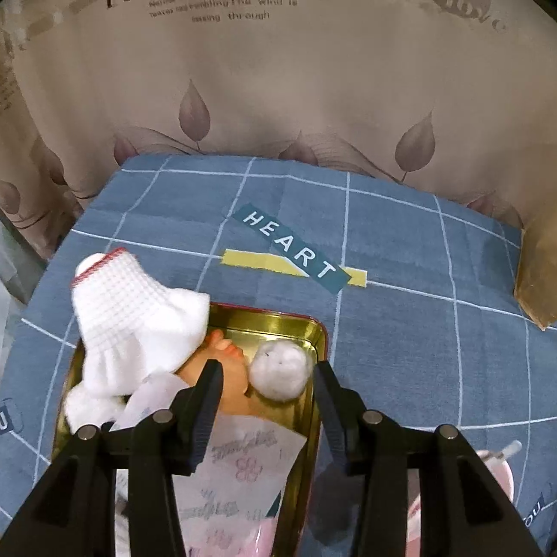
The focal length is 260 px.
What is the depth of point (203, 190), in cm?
29.1
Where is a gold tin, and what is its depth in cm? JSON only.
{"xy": [249, 327], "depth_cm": 18.4}
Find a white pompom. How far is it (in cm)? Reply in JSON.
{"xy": [279, 368], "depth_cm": 15.9}
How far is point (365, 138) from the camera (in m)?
0.258
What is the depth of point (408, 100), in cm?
19.7
